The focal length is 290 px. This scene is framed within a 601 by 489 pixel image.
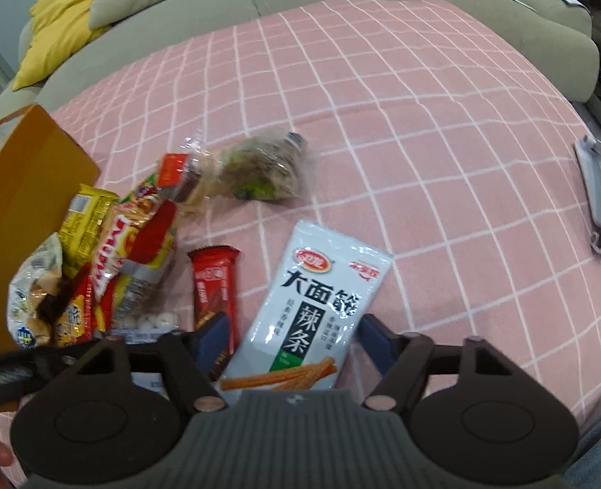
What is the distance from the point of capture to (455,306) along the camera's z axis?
0.152 m

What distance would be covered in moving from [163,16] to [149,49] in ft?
0.553

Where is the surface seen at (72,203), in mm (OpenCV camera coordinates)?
(-215, -40, 213)

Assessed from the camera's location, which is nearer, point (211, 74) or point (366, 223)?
point (366, 223)

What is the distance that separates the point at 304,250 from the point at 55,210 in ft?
0.774

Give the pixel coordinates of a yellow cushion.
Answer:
[55, 34]

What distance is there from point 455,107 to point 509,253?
0.452 ft

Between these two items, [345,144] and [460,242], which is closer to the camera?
[460,242]

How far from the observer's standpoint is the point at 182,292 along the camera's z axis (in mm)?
179

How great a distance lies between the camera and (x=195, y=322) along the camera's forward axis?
16.0cm

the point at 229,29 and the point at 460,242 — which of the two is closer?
the point at 460,242

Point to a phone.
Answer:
[596, 191]

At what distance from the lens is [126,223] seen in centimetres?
13.9

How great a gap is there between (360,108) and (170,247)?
7.19 inches

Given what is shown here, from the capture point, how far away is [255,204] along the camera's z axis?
0.197m

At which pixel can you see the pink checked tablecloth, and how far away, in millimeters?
(417, 105), 218 millimeters

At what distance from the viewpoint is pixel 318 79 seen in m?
0.248

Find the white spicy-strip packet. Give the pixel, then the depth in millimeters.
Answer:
(324, 292), 165 millimeters

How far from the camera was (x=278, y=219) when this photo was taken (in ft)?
0.624

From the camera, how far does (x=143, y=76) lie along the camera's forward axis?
326mm

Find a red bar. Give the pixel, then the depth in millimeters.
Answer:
(216, 288), 164 millimeters

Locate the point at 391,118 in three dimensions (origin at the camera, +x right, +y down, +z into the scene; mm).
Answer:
(74, -102, 214)
